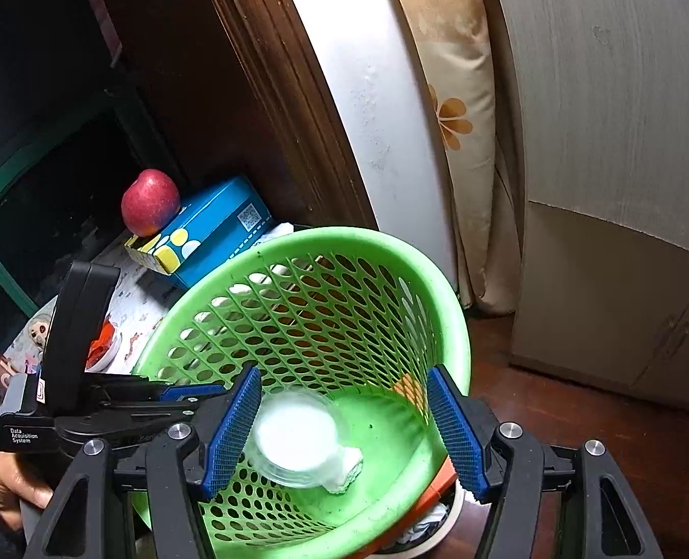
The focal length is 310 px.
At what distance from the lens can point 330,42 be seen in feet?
1.058

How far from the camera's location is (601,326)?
444 mm

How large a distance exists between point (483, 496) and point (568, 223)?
0.461 m

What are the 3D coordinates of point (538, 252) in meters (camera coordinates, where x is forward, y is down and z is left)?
(0.455, -0.048, -0.327)

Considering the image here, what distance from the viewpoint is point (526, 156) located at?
0.360 meters

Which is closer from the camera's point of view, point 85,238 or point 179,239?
point 179,239

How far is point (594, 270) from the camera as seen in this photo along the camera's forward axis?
39.0 cm

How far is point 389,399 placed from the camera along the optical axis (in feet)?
1.254

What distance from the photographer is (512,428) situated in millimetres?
72

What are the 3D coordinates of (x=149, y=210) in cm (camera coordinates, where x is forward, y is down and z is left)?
(33.4, -8.9, 24.5)

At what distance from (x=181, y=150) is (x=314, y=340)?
39.4 cm

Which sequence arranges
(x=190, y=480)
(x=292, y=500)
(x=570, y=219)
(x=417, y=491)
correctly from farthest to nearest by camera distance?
(x=570, y=219) → (x=292, y=500) → (x=417, y=491) → (x=190, y=480)

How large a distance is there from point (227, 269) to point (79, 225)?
79.4 cm

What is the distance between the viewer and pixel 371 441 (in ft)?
1.130

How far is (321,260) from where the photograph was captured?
0.946 feet

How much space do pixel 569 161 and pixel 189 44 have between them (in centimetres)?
49.5

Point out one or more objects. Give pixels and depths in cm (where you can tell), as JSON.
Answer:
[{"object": "basket", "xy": [368, 255], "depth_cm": 24.9}, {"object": "crumpled white tissue", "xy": [345, 471], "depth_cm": 29.5}, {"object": "clear plastic lid", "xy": [294, 436]}, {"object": "wooden cabinet", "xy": [623, 148]}]

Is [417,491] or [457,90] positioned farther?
[457,90]
